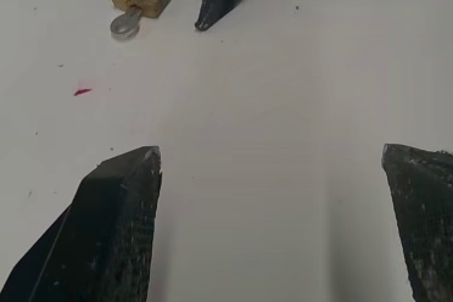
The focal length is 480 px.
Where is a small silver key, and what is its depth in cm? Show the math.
Position in the image: (126, 24)
Edges: (114, 35), (142, 14)
Apparent span = √((142 − 114)² + (35 − 14)²) = 35 px
Actual span ≈ 1.6 cm
Distance from the camera = focal length × actual span / apparent span = 480 × 1.6 / 35 = 21.9 cm
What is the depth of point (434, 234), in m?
0.08
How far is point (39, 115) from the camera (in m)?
0.19
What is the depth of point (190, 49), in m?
0.20
